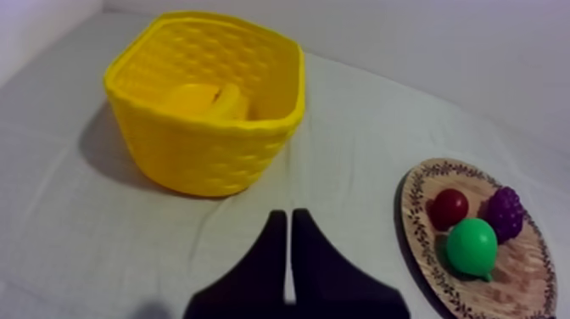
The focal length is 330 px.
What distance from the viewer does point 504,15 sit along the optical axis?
57.3 centimetres

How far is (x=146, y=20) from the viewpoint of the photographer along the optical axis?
63.5cm

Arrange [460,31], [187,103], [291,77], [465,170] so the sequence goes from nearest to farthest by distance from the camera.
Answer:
[291,77]
[187,103]
[465,170]
[460,31]

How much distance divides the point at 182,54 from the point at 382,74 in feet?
1.523

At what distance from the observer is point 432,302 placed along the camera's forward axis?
318mm

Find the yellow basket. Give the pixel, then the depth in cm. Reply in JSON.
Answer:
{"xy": [204, 157], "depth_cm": 29.2}

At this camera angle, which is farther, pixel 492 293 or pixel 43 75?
pixel 43 75

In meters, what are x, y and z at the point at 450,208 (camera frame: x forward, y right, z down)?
(0.388, 0.218, 0.061)

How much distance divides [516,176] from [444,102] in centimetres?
25.5

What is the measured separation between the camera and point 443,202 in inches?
15.56

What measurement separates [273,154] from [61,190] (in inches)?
9.47

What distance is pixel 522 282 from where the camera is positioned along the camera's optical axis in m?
0.358

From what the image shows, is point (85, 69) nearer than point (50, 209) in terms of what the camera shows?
No

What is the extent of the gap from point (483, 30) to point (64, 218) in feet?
2.739

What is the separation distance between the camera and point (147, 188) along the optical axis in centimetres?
33.8

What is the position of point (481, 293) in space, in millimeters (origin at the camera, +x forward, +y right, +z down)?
(335, 248, 165)

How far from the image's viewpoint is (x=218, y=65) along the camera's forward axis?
0.459 m

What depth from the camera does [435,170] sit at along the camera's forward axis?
47.9 centimetres
